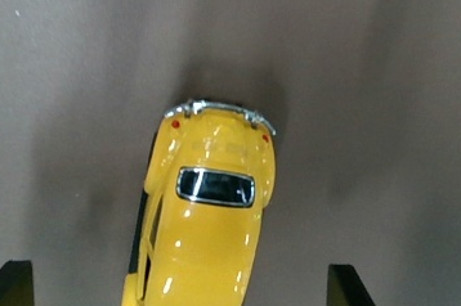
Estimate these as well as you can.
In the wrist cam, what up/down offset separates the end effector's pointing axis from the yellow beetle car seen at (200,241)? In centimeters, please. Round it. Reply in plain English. Nudge it 1 cm up.
